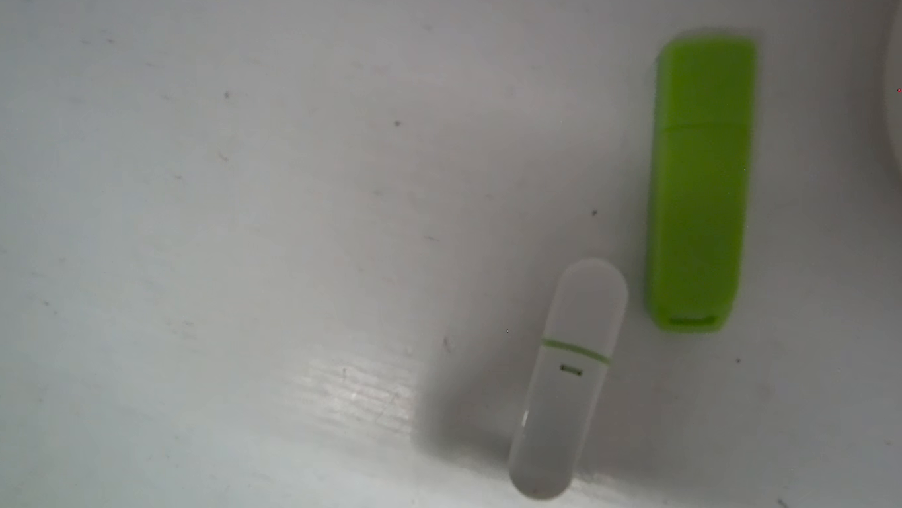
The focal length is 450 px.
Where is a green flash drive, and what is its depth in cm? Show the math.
Position in the image: (704, 65)
Edges: (651, 180), (747, 186)
Size in pixels = √((747 − 651)² + (186 − 180)²) = 96 px
Physical size ≈ 1.9 cm
Depth = focal length × physical size ÷ size in pixels = 450 × 1.9 ÷ 96 = 8.9 cm
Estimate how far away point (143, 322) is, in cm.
11.2
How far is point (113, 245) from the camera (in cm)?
10.8
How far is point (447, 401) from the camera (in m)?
0.113
